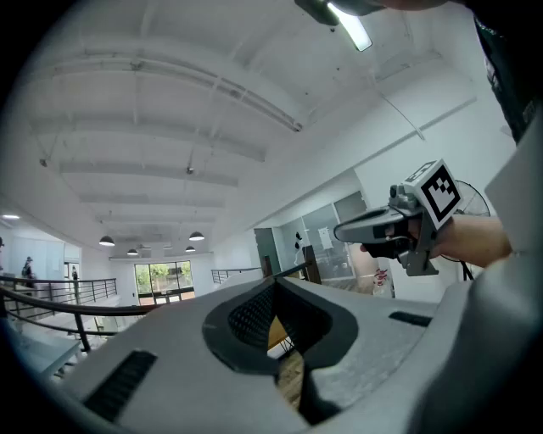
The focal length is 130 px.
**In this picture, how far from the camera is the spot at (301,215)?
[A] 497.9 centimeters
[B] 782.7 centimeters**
[A] 497.9 centimeters

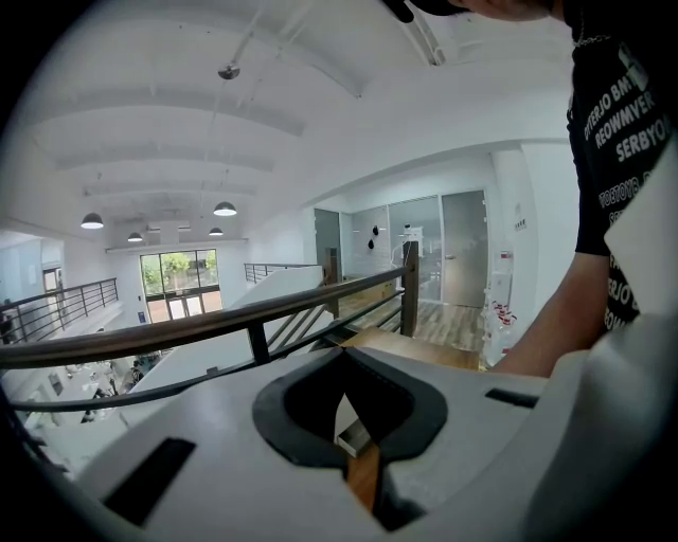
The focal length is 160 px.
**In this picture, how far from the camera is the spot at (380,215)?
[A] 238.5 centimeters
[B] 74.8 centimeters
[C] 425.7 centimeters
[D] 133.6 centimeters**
[C] 425.7 centimeters

